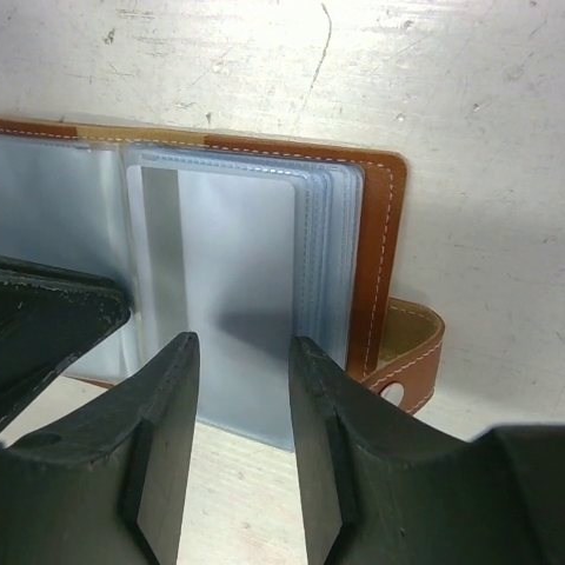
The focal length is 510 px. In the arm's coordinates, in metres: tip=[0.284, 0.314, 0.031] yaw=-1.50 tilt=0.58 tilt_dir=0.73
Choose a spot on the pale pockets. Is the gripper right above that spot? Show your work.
Pale pockets: at (228, 260)
Where the gripper would land: (253, 330)
Gap right in the picture ≈ -0.008 m
Gap up in the picture ≈ 0.022 m
Picture right, in the arm's axes = (cos(yaw), sin(yaw)) = (cos(-1.50), sin(-1.50)) = (0.071, -0.997)
Picture up, in the arm's axes = (-sin(yaw), cos(yaw)) = (0.997, 0.071)
Move = gap right × picture right + gap up × picture up = -0.008 × (0.071, -0.997) + 0.022 × (0.997, 0.071) = (0.021, 0.010) m
New position = tip + move = (0.284, 0.314) + (0.021, 0.010) = (0.305, 0.324) m
Distance to move = √(0.021² + 0.010²) = 0.023 m
Lined up (within 0.02 m)? 0.023 ≥ 0.02, so no
